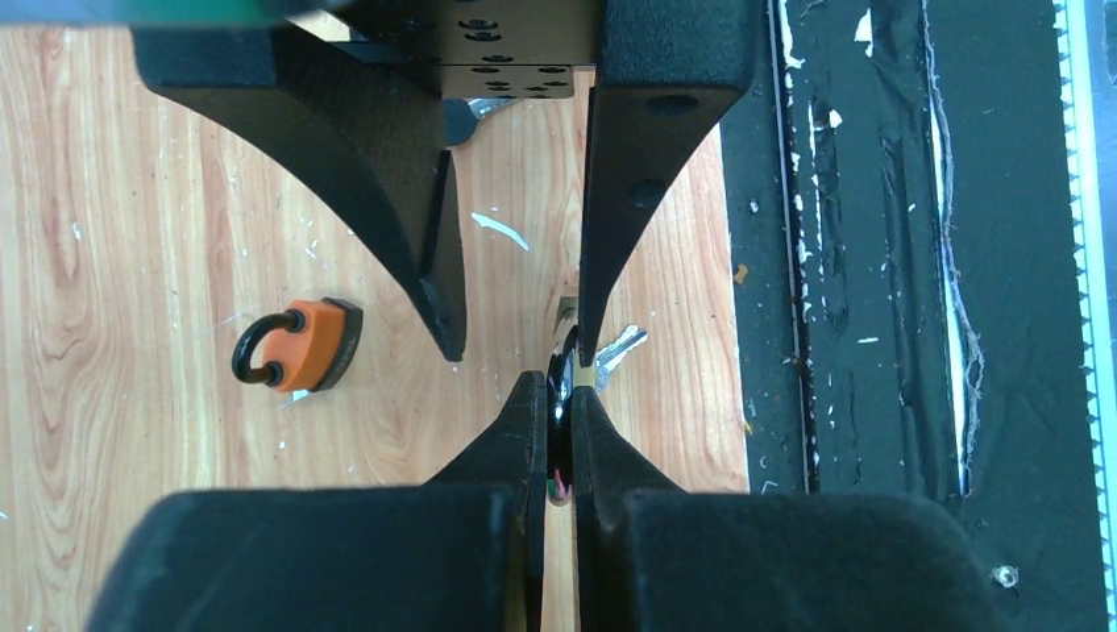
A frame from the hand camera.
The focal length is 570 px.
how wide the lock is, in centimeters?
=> about 4.2 cm
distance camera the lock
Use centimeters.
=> about 25.3 cm
